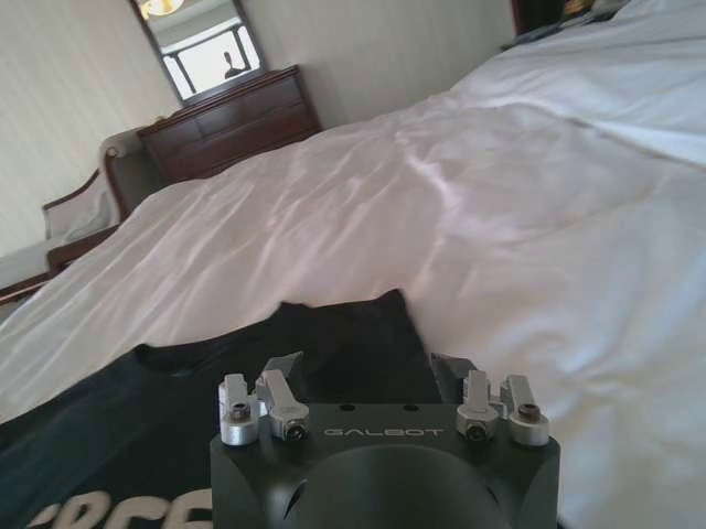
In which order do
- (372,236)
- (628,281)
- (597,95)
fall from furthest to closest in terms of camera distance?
(597,95) → (372,236) → (628,281)

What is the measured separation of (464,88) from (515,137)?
69.1 cm

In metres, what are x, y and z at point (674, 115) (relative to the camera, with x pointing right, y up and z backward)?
(0.368, 0.173, -0.485)

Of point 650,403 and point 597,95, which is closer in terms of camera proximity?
point 650,403

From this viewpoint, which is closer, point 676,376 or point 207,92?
point 676,376

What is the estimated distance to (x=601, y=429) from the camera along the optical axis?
240 millimetres

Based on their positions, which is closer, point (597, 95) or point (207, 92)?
point (597, 95)

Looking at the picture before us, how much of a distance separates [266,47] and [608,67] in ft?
9.619

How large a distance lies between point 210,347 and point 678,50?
2.381ft

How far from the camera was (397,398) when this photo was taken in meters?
0.301

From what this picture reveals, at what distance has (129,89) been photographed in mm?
3158

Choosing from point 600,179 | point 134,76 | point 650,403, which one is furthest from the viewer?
point 134,76

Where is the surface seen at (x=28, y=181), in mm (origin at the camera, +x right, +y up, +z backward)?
(-2510, 683, -3375)

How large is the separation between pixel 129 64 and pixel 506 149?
3.298 m

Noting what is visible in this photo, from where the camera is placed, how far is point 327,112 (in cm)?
332.5

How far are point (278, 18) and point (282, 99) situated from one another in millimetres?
710

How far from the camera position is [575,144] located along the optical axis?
0.567 metres

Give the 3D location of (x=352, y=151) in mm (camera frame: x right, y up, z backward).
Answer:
(11, 291, -1083)

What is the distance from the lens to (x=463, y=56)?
3202 millimetres

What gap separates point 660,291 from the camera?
11.83 inches

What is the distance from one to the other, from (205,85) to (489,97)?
2715 mm

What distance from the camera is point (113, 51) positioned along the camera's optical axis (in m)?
3.046

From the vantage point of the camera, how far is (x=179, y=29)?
2.994m
